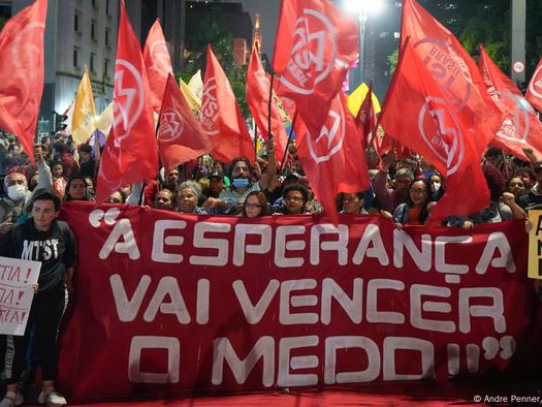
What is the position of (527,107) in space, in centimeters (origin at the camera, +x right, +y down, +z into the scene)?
(346, -129, 1002)

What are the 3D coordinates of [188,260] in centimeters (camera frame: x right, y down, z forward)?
(-66, 46, 601)

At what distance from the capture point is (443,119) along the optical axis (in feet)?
21.2

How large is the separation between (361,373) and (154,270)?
185 cm

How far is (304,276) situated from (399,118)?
1724 millimetres

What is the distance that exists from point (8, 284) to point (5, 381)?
1.30 meters

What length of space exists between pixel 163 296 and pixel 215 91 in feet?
15.9

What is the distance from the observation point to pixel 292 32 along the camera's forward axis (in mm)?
7384

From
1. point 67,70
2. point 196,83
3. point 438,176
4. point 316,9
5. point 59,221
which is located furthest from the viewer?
point 67,70

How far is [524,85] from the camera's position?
17702 mm

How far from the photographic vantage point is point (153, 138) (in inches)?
260

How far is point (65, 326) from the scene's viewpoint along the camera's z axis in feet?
19.3

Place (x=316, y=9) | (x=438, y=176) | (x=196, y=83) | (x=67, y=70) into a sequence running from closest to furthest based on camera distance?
1. (x=316, y=9)
2. (x=438, y=176)
3. (x=196, y=83)
4. (x=67, y=70)

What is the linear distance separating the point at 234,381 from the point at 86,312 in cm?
128

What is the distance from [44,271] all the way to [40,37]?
2.61m

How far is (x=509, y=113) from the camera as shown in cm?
996

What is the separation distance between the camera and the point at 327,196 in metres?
6.12

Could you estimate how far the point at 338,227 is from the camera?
6170mm

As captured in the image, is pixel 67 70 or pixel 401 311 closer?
pixel 401 311

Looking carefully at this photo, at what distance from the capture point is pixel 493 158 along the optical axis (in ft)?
36.9

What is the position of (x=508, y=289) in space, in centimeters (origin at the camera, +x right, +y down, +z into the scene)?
(198, 72, 617)

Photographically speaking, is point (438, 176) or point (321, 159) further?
point (438, 176)

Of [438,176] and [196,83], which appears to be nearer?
[438,176]
